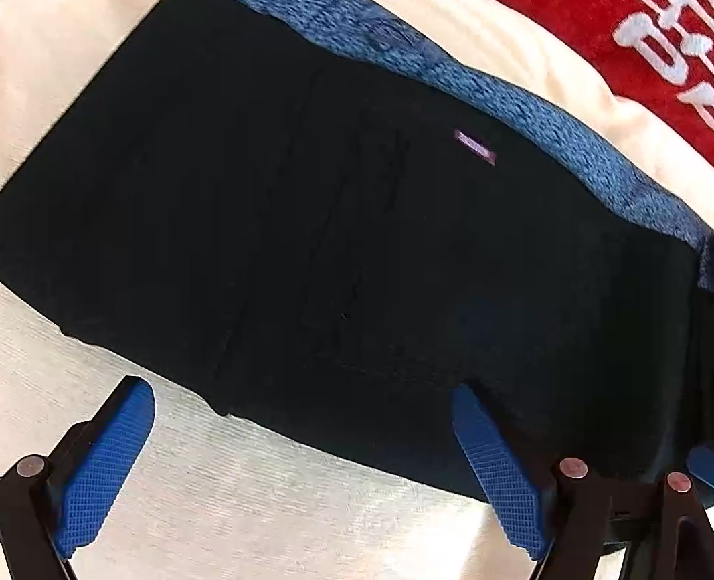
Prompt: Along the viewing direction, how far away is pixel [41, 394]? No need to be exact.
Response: About 0.13 meters

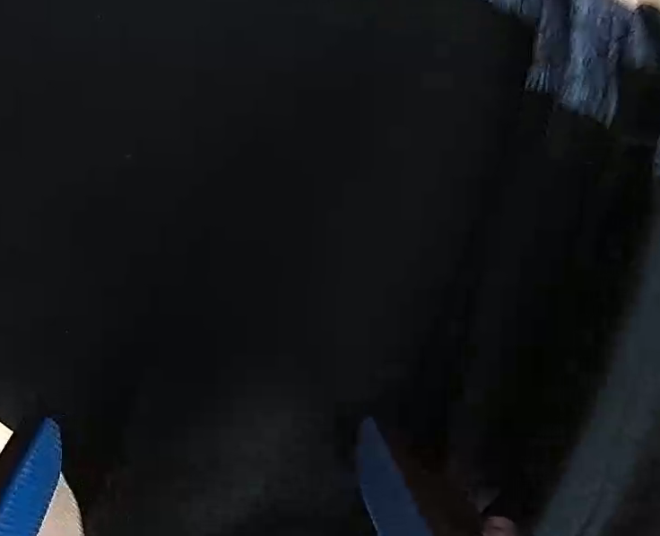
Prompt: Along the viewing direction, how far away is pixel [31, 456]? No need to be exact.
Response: About 0.09 meters

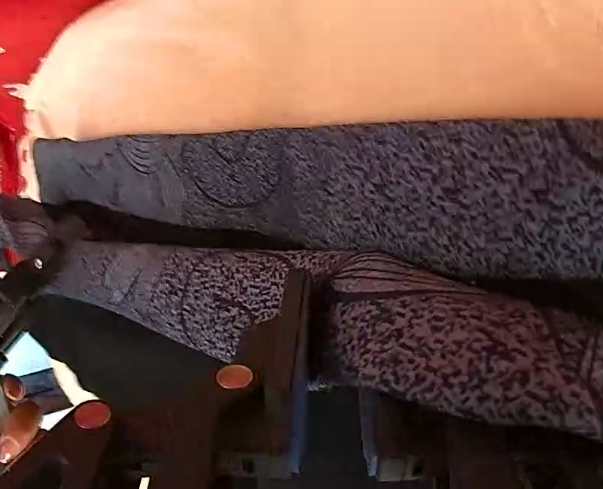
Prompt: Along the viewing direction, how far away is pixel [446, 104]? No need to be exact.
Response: About 0.11 meters

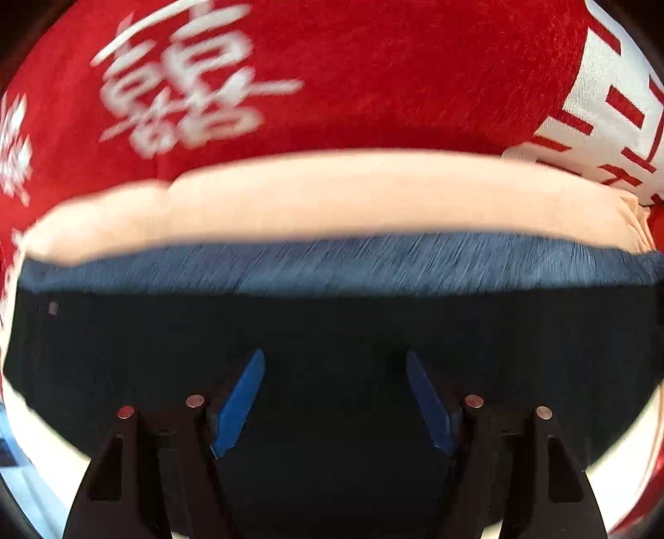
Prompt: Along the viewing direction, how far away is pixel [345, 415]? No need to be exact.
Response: About 0.11 meters

